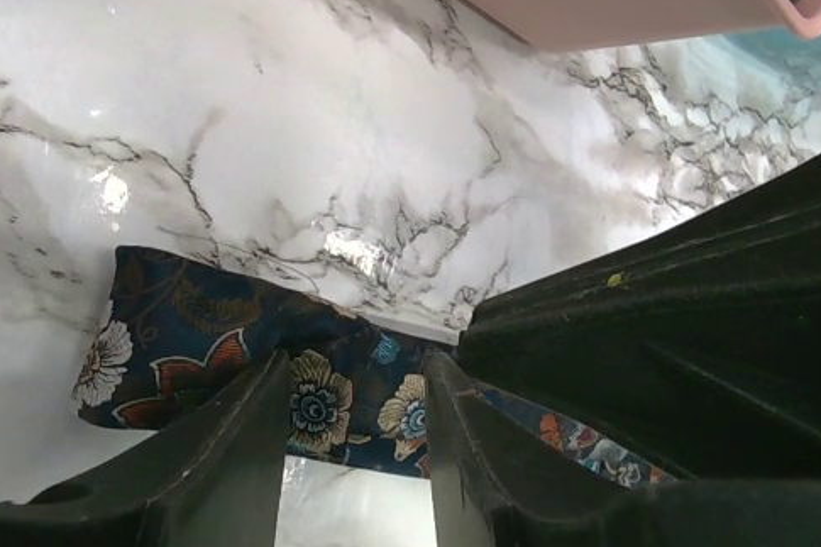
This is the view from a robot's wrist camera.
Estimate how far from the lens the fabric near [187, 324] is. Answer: 13 cm
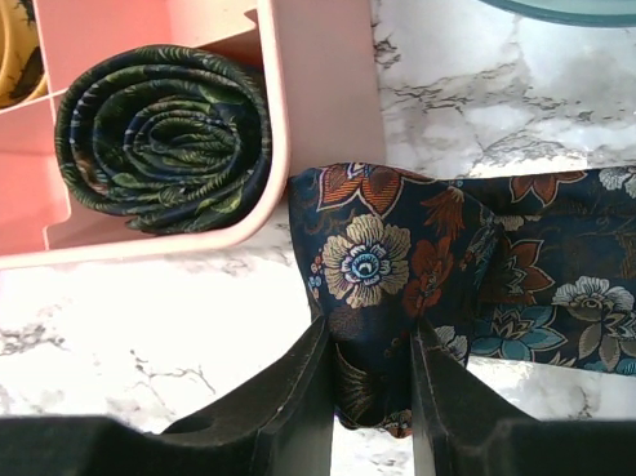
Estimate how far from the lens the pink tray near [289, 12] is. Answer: 14 cm
